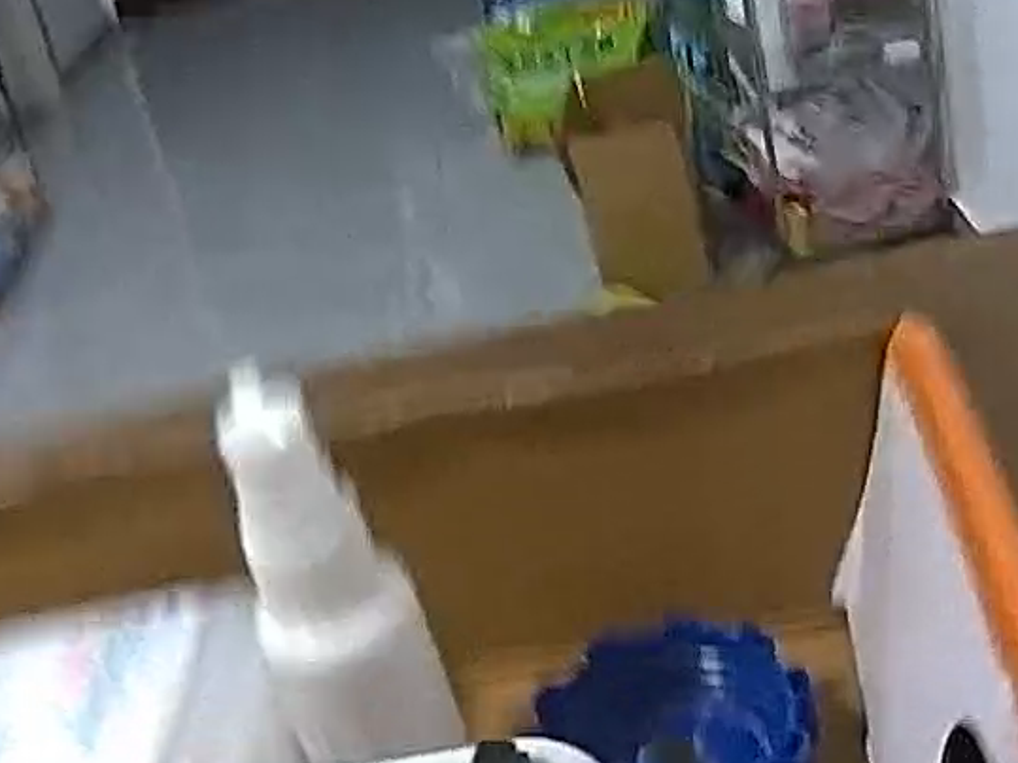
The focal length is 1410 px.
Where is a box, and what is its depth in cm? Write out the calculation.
Pixel: (629, 123)
Opposite edges: (577, 191), (691, 173)
Size in the image = √((691 - 577)² + (191 - 173)²) = 115 px
Real size ≈ 16.3 cm
Distance from the camera = focal length · real size / size in the image = 1410 · 16.3 / 115 = 199.9 cm
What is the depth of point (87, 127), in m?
3.562
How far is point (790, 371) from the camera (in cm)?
25.7
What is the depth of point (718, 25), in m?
2.079
